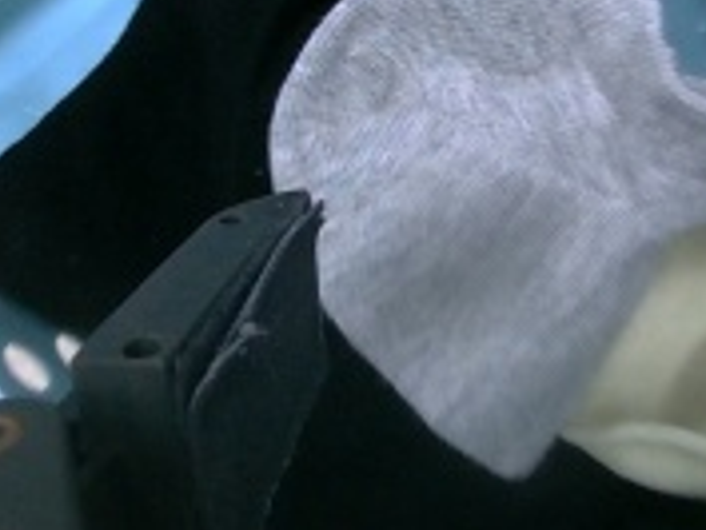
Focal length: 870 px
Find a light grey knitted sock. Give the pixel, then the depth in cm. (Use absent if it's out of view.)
(552, 173), 13 centimetres
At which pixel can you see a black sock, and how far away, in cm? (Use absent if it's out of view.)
absent
